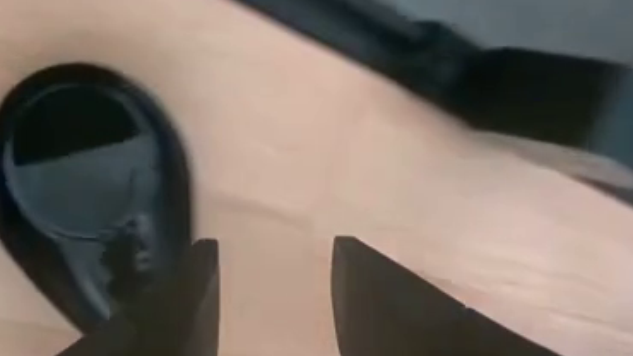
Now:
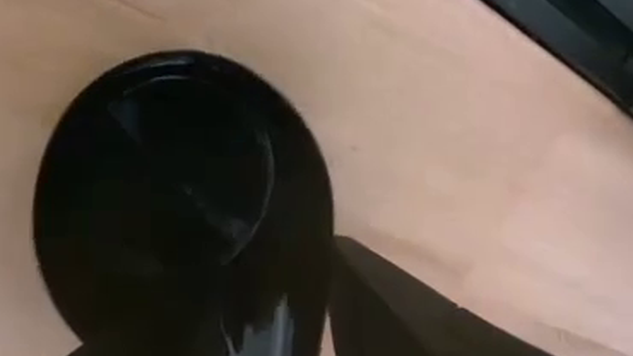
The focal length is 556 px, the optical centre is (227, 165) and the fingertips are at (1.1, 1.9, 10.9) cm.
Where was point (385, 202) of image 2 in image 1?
[228, 171]
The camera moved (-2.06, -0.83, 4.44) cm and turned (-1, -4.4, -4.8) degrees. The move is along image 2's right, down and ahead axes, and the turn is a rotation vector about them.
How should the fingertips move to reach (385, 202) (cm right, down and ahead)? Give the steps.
In image 1: (228, 171)
Lens distortion: small
With the camera's turn undone = (228, 171) rotated by (1, 4.4, 4.8) degrees = (271, 163)
Shift in x = 271 - 385 = -114 px
Pixels from centre = 271 - 227 = 44 px
Depth = (focal length * move right - pixels from centre * move ahead) / shift = (556 * (-2.06) - 44 * 4.44) / (-114) = (-1145.36 - 195.36) / (-114) = -1340.72 / (-114) = 11.8 cm
Right of the camera = (x - centre x) * depth / focal length = (385 - 227) * 11.8 / 556 = 3.4 cm
Down from the camera = (y - centre y) * depth / focal length = (202 - 165) * 11.8 / 556 = 0.8 cm
Offset = (right, down, depth) - fingertips = (3.4, 0.8, 11.8) - (1.1, 1.9, 10.9) = (2.3, -1.1, 0.9) cm
Between the fingers? maybe
